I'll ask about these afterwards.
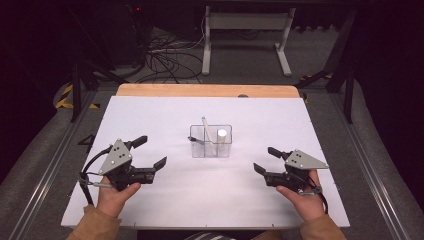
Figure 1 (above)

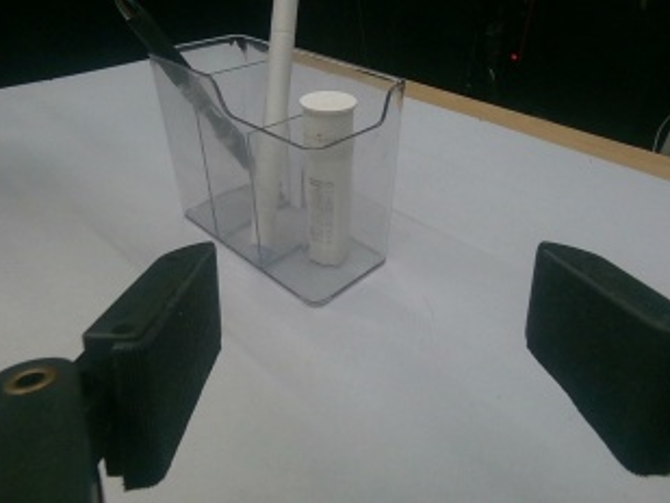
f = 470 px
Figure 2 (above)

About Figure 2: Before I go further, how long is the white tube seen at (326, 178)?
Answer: Maybe 8.6 centimeters.
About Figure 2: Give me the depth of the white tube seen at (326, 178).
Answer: Somewhere near 19.9 centimeters.
